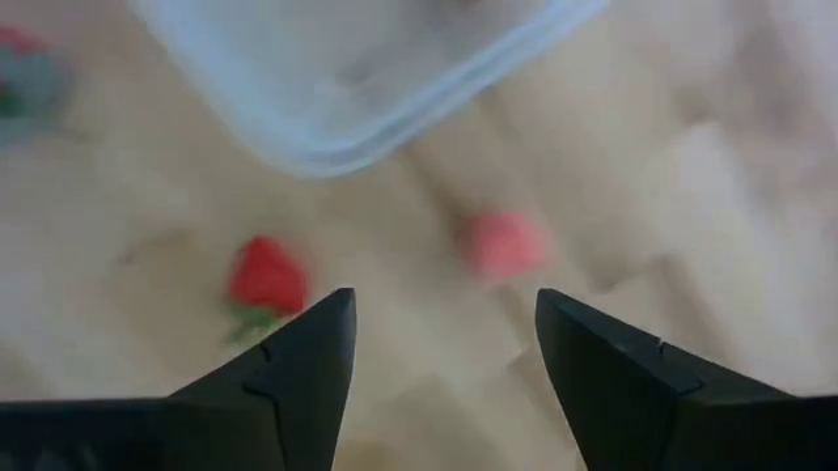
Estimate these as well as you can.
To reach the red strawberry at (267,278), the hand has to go left.
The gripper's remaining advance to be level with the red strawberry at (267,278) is 0.054 metres.
